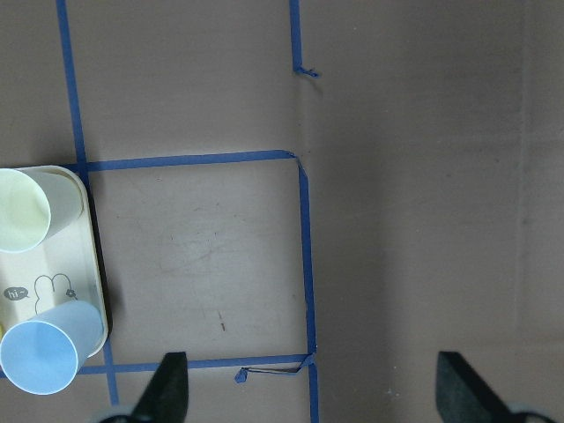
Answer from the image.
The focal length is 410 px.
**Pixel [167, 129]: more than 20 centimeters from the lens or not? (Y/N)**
Y.

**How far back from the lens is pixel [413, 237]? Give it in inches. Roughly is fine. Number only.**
18

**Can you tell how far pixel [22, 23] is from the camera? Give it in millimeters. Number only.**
421

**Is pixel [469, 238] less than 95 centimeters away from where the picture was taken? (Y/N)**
Y.

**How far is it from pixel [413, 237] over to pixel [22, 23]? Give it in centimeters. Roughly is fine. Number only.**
47

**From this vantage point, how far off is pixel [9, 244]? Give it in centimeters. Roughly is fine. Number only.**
42

